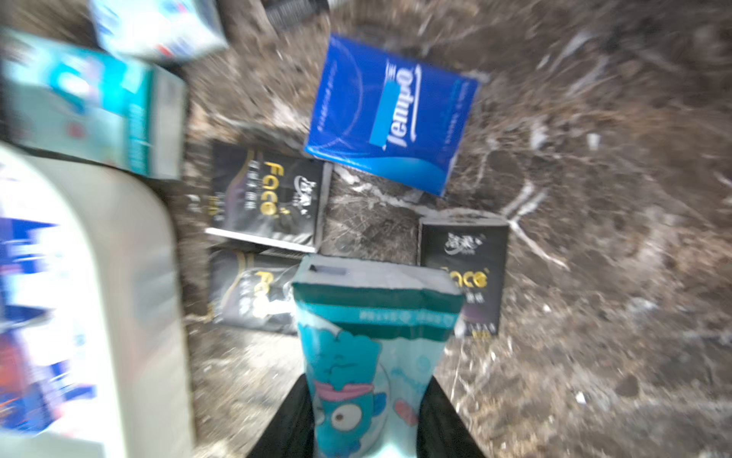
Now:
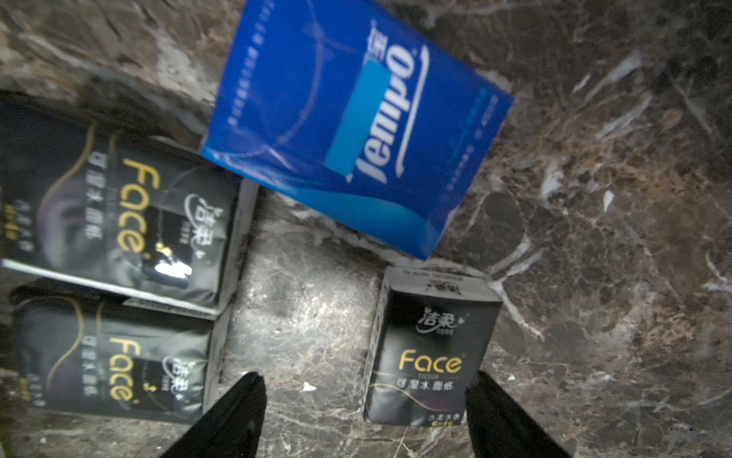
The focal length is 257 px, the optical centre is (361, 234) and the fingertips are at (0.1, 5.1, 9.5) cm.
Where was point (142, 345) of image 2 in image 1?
[273, 276]
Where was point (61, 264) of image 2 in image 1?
[234, 227]
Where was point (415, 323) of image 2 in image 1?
[443, 246]
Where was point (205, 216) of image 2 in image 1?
[306, 188]
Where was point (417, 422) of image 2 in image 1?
[460, 331]
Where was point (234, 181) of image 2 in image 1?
[320, 166]
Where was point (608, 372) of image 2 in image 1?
[648, 299]
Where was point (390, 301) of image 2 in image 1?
[422, 232]
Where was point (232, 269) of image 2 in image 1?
[320, 224]
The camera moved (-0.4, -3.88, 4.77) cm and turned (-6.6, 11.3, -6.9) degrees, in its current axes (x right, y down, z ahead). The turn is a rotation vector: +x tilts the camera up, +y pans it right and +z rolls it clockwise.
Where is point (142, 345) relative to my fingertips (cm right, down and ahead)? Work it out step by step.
Same point in image 1: (273, 276)
Lens distortion: small
With the camera's turn undone = (273, 276) rotated by (6.6, -11.3, 6.9) degrees = (210, 234)
Shift in y = 234 - 345 = -111 px
Pixels from centre = 234 - 234 = 0 px
Depth = (focal length * move down - pixels from centre * move ahead) / shift = (257 * (-3.88) - 0 * 4.77) / (-111) = (-997.16 - 0) / (-111) = -997.16 / (-111) = 9.0 cm
Right of the camera: about -7.7 cm
Down from the camera: about 3.6 cm
Offset = (right, down, depth) - fingertips = (-7.7, 3.6, 9.0) - (0.1, 5.1, 9.5) = (-7.8, -1.5, -0.5) cm
Between the fingers? no
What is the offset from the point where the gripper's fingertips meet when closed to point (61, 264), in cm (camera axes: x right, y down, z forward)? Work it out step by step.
Same point in image 1: (234, 227)
Lens distortion: small
With the camera's turn undone = (234, 227) rotated by (6.6, -11.3, 6.9) degrees = (165, 173)
Shift in x = 165 - 61 = 104 px
Pixels from centre = 165 - 361 = -196 px
Depth = (focal length * move right - pixels from centre * move ahead) / shift = (257 * (-0.4) - (-196) * 4.77) / 104 = (-102.8 - (-934.92)) / 104 = 832.12 / 104 = 8.0 cm
Right of the camera = (x - centre x) * depth / focal length = (61 - 361) * 8.0 / 257 = -9.3 cm
Down from the camera = (y - centre y) * depth / focal length = (264 - 234) * 8.0 / 257 = 0.9 cm
Offset = (right, down, depth) - fingertips = (-9.3, 0.9, 8.0) - (0.1, 5.1, 9.5) = (-9.4, -4.2, -1.5) cm
Between the fingers? no
